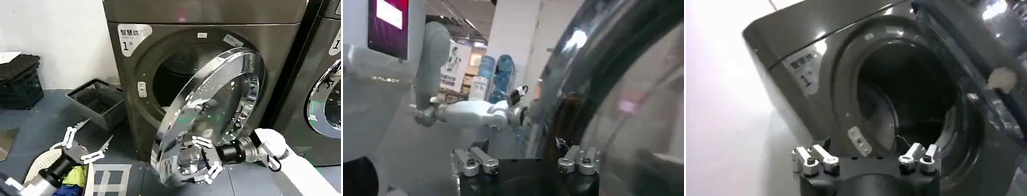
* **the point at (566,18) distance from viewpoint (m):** 3.75
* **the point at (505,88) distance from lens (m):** 3.87
